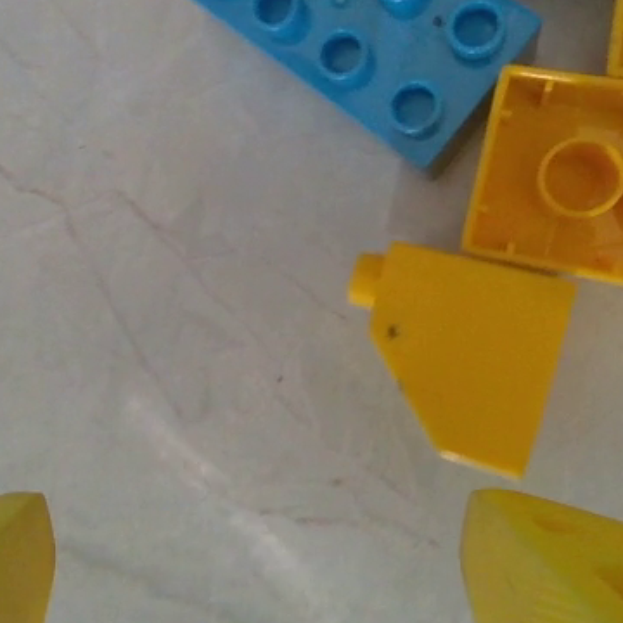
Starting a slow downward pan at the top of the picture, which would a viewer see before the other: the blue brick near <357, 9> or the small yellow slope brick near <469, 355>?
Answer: the blue brick
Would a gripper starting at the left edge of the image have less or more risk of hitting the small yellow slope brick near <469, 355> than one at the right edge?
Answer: less
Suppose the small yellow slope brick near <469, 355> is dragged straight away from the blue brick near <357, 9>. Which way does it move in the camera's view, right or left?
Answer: right
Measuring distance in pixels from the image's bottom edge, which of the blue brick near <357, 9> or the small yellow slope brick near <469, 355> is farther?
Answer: the blue brick
